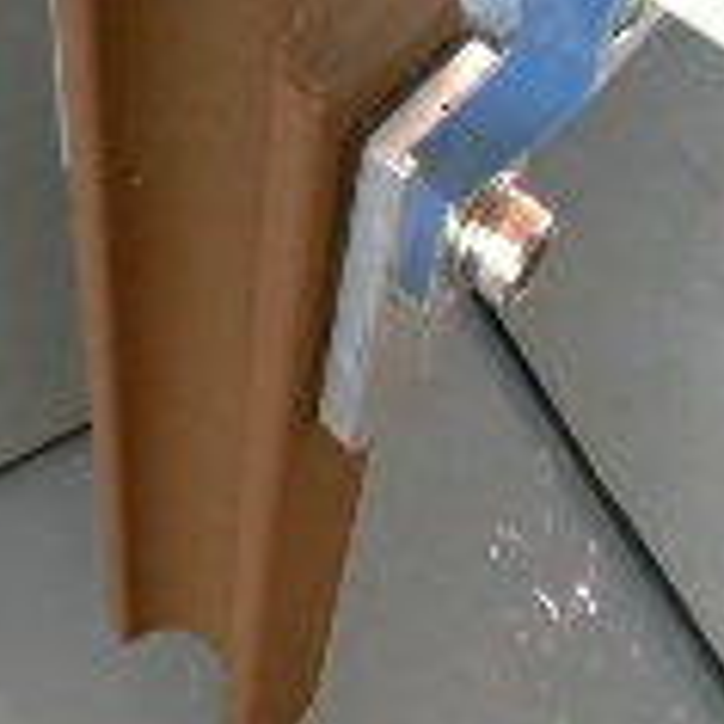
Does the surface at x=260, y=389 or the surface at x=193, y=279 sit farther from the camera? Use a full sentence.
Between the surface at x=260, y=389 and the surface at x=193, y=279, the more distant from the lens is the surface at x=193, y=279.
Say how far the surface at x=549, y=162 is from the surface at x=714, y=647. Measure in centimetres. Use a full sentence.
A string stretched from the surface at x=549, y=162 to the surface at x=714, y=647 would measure 16.1cm.
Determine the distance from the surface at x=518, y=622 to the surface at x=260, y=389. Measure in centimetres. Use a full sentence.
The distance of the surface at x=518, y=622 from the surface at x=260, y=389 is about 25.9cm.
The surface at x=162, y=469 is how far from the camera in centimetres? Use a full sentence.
Looking through the camera, the surface at x=162, y=469 is about 20.4cm away.
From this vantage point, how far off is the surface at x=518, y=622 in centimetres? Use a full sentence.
Relative to the camera, the surface at x=518, y=622 sits at a depth of 38.4cm.
